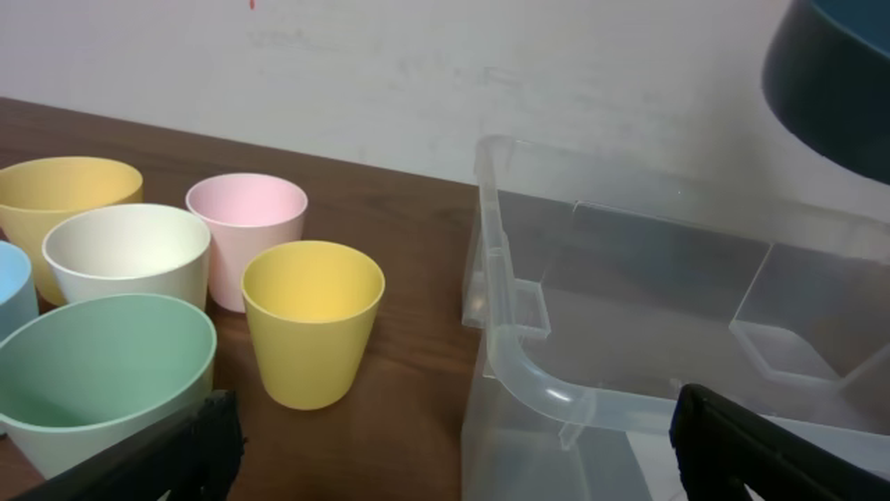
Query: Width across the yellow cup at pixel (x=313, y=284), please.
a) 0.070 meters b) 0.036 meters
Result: a
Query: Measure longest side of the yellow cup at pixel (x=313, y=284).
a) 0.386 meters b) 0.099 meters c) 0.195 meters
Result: b
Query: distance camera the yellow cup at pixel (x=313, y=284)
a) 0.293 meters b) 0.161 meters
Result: a
